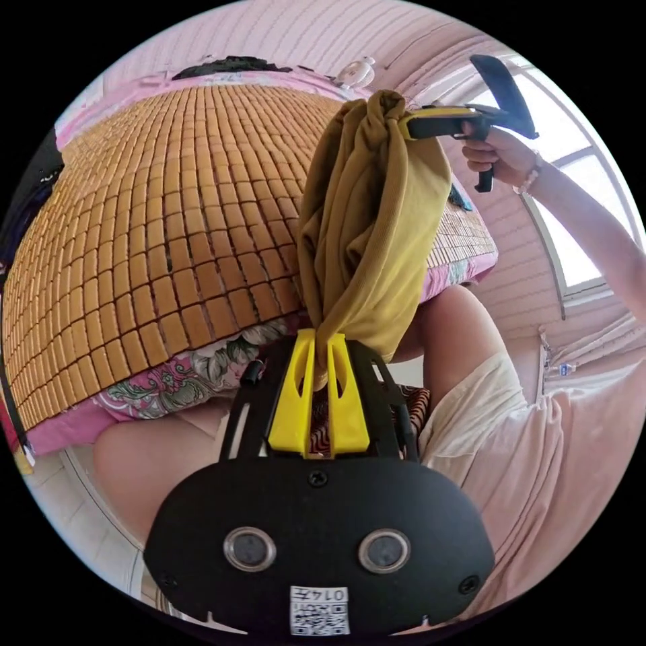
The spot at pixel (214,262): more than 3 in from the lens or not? yes
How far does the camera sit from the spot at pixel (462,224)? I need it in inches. about 21.6 in
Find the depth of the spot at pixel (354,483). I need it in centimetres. about 4.4 cm
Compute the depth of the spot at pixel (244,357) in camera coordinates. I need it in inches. about 7.4 in
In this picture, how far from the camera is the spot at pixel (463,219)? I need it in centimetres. about 57.8 cm
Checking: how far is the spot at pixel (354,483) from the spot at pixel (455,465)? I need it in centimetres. about 25.9 cm
